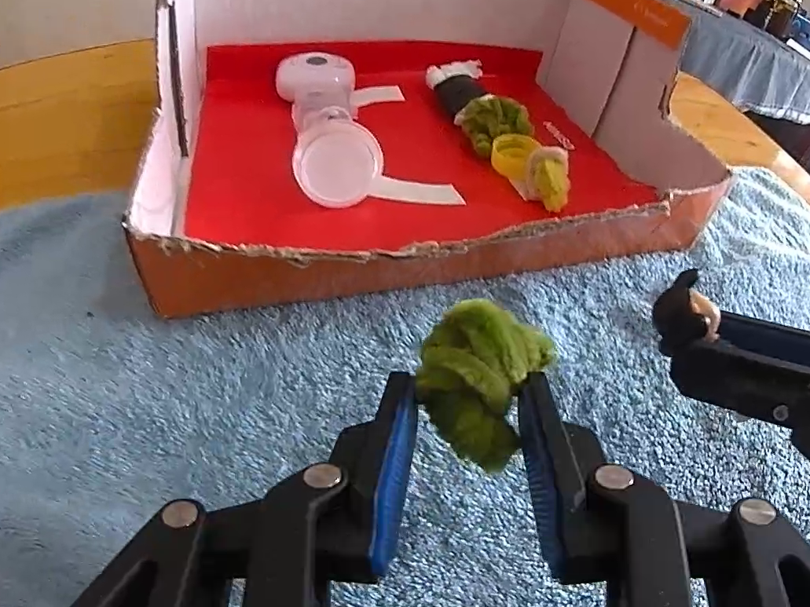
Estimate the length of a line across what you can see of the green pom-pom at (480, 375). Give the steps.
Physical span ≈ 3.6 cm
Edge pixels: (446, 442), (513, 313)
Span in the image = √((513 - 446)² + (442 - 313)²) = 145 px
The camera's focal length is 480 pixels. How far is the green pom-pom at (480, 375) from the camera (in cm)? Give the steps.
Depth = focal length × physical span / span in the image = 480 × 3.6 / 145 = 11.9 cm
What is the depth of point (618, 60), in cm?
29.8
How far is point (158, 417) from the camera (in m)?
0.13
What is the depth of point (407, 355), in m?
0.18
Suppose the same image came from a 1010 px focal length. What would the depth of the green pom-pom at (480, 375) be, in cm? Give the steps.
Depth = focal length × physical span / span in the image = 1010 × 3.6 / 145 = 25.1 cm
